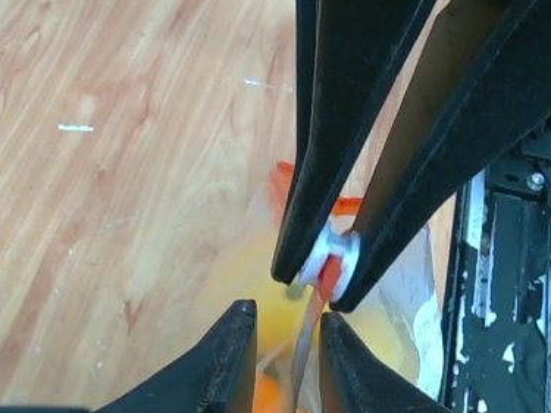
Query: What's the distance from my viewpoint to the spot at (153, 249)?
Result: 15.6 inches
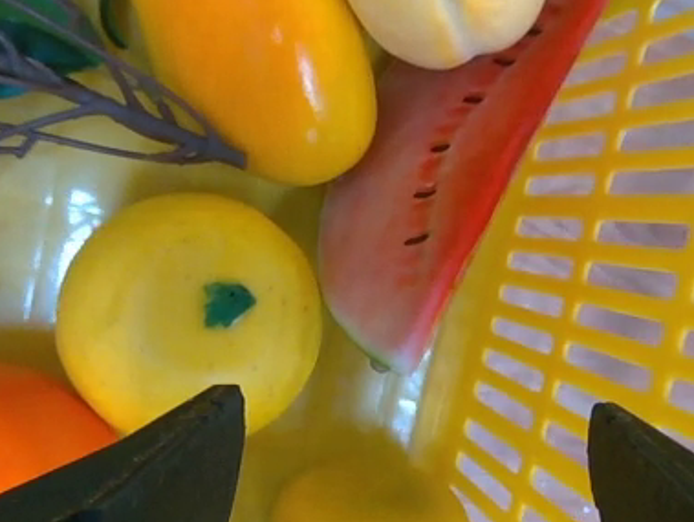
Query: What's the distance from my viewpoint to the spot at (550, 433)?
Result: 9.4 inches
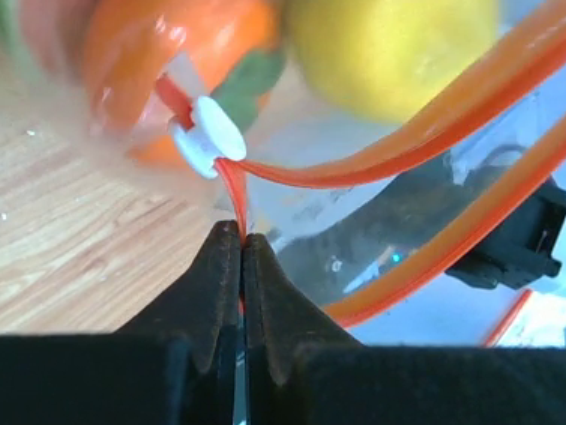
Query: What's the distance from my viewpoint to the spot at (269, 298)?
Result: 3.8 inches
